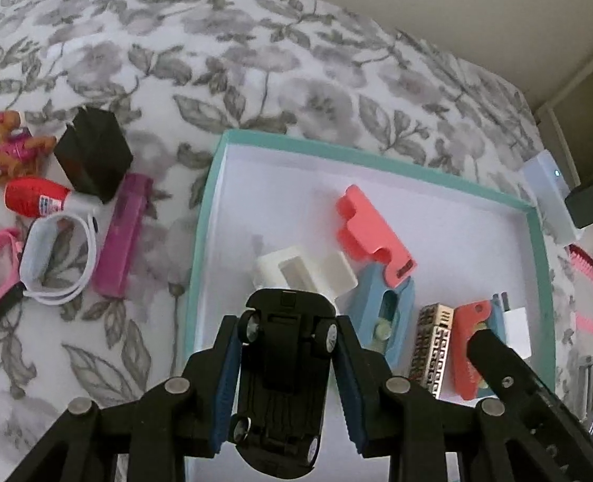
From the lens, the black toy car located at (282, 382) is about 10.5 centimetres away.
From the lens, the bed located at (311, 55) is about 27.7 centimetres away.
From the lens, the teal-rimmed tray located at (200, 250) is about 17.0 centimetres away.
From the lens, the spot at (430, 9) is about 34.3 centimetres away.
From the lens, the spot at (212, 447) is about 6.6 centimetres away.
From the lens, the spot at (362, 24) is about 32.4 centimetres away.
